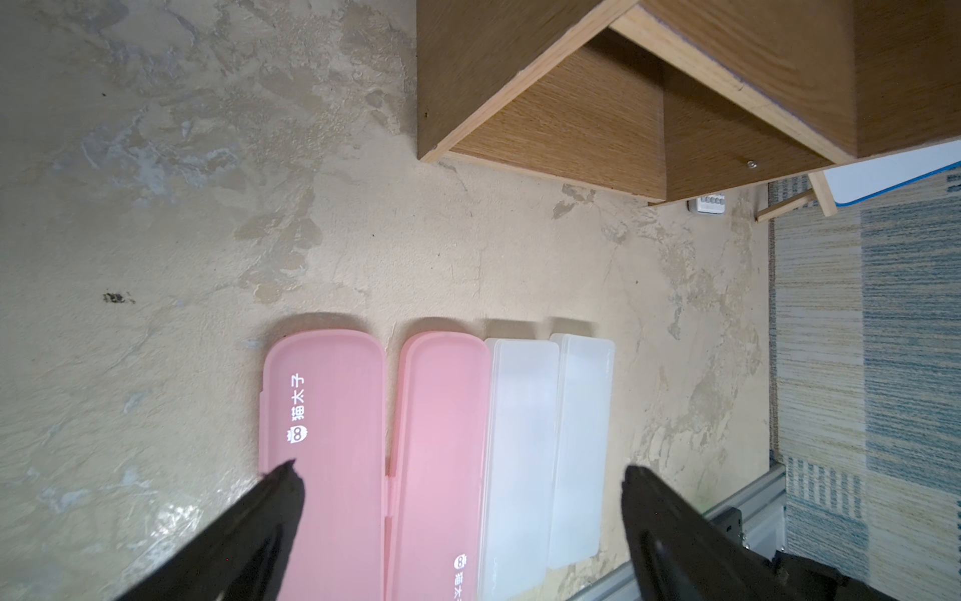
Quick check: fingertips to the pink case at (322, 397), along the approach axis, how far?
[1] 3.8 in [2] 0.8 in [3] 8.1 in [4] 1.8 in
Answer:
1
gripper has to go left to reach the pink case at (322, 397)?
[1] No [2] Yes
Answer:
2
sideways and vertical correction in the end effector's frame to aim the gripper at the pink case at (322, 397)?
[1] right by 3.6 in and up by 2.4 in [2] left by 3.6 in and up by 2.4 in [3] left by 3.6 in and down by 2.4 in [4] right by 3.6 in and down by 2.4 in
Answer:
3
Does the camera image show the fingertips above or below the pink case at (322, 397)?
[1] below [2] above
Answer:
1
